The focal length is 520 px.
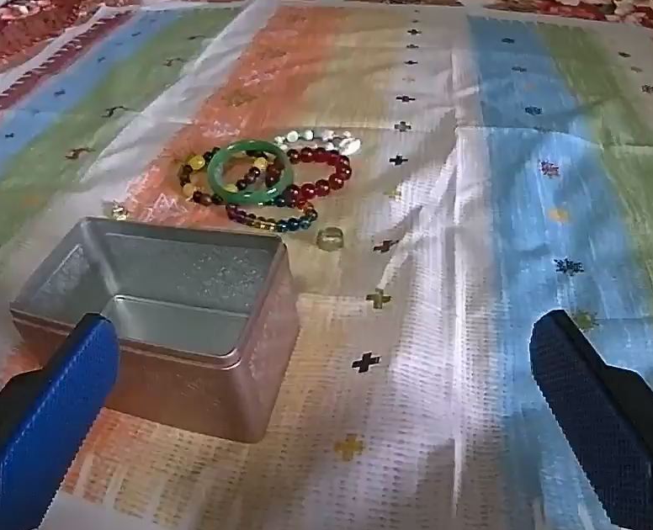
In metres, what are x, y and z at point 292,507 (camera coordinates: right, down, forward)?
(-0.016, 0.119, 0.232)

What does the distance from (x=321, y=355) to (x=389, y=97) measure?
34.8 centimetres

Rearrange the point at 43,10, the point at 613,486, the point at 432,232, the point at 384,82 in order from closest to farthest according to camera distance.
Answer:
the point at 613,486, the point at 432,232, the point at 384,82, the point at 43,10

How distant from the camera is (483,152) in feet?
1.498

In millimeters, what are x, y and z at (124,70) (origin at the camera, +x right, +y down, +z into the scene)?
(-290, -267, 657)

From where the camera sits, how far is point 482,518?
217 millimetres

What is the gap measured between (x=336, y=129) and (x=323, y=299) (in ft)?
0.746

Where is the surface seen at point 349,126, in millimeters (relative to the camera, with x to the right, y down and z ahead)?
(23, -138, 506)

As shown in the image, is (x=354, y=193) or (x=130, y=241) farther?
(x=354, y=193)

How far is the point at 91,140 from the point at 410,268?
1.242 feet

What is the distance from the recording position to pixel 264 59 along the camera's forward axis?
65.1 centimetres

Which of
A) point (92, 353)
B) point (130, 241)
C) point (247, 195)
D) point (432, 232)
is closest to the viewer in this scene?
point (92, 353)

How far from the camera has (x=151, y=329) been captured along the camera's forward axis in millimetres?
326

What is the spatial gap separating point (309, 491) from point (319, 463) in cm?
1.6

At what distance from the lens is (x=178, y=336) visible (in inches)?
12.68

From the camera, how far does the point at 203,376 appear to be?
0.230m

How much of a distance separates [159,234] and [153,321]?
2.51 inches

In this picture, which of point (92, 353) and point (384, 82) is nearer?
point (92, 353)

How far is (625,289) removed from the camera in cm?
32.9

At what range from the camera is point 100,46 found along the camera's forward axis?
0.739 m

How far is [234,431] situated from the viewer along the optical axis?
10.18 inches

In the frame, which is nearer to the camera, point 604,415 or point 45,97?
point 604,415

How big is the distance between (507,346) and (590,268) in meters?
0.103
